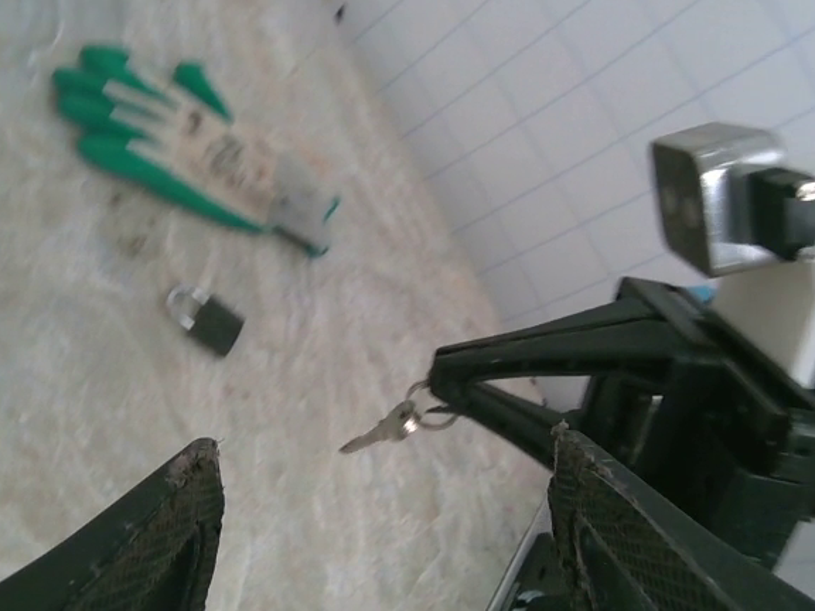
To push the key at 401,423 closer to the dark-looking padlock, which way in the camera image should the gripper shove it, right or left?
left
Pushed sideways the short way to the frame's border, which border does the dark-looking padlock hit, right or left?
left
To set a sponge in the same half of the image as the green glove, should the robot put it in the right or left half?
left
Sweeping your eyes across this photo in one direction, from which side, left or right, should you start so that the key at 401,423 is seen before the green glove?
right
